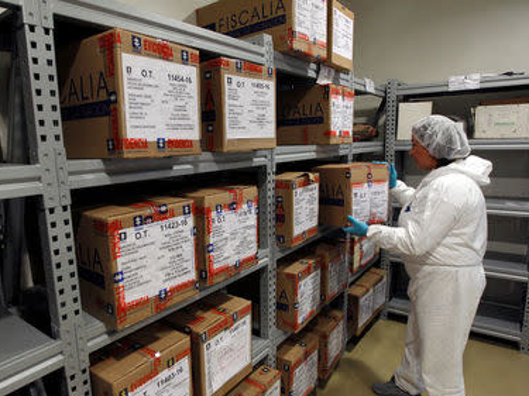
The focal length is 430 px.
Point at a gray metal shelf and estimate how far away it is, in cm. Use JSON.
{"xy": [157, 166], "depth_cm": 143.7}
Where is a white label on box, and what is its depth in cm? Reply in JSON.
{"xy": [155, 257], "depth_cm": 139.0}
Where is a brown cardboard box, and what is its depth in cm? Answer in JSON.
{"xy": [129, 97], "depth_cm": 127.0}
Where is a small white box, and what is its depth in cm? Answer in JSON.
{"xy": [505, 120], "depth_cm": 294.8}
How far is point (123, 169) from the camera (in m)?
1.34
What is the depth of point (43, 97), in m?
1.16
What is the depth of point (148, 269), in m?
1.38
